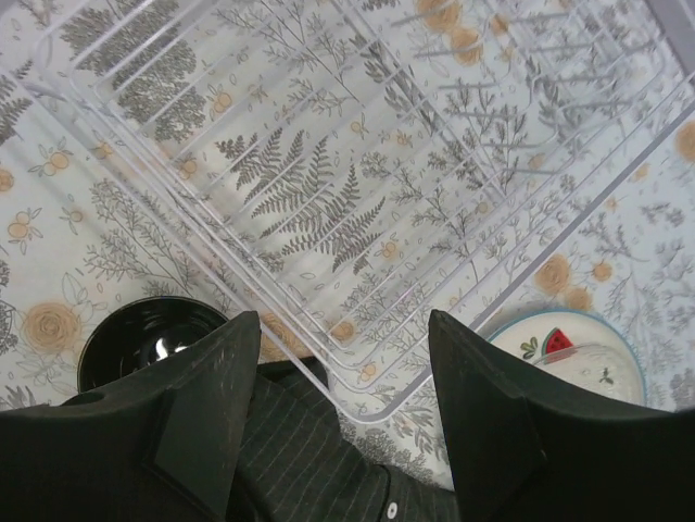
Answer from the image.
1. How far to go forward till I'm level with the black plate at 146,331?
8.5 cm.
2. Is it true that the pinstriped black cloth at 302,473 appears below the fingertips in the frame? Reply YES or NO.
YES.
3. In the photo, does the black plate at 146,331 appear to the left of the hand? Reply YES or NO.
YES.
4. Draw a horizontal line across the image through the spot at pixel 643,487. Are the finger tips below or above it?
Above.
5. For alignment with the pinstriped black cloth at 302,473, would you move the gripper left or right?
Left.
